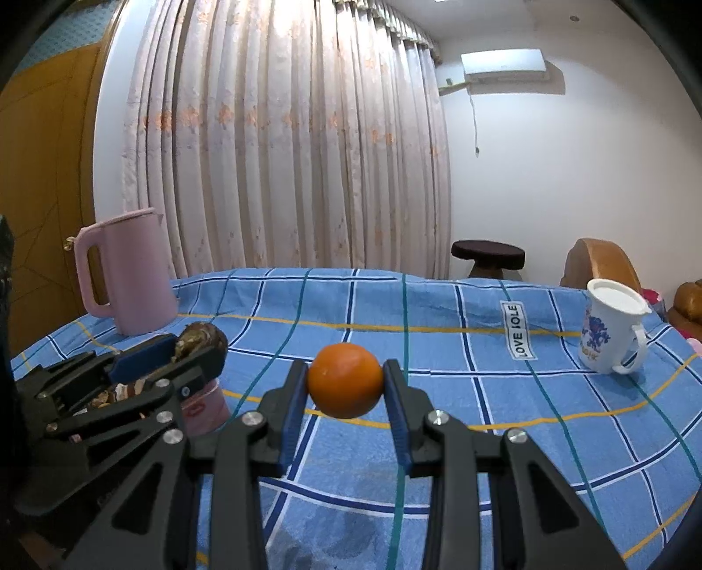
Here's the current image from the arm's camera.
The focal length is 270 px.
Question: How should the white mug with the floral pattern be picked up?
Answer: Upright, by its handle

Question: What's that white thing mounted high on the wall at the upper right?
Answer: An air conditioner

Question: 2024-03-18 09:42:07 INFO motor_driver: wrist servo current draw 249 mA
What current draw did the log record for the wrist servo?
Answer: The log recorded a current draw of 249 mA.

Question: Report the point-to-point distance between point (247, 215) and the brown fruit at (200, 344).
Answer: 112 cm.

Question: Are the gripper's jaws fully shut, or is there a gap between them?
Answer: Partly open, with a gap

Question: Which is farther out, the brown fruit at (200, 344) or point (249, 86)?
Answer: Point (249, 86).

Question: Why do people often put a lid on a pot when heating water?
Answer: A lid traps heat and steam, so the water boils faster.

